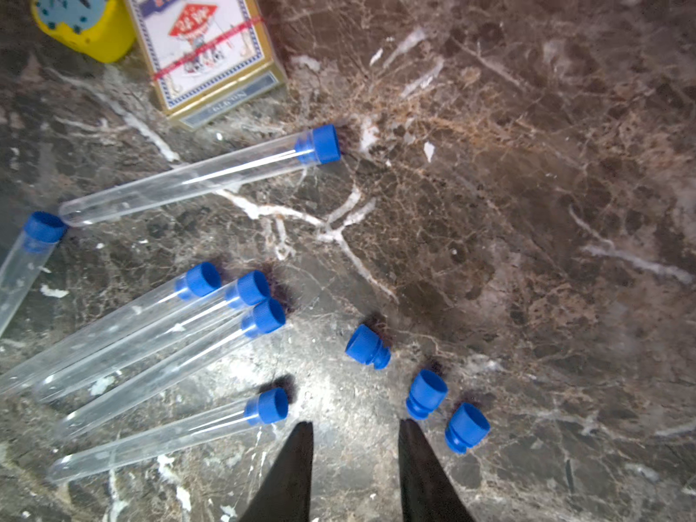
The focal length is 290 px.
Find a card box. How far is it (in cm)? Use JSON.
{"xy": [204, 55], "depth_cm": 13.5}
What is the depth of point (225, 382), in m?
0.17
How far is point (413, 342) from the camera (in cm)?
15.2
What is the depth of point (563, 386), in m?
0.14
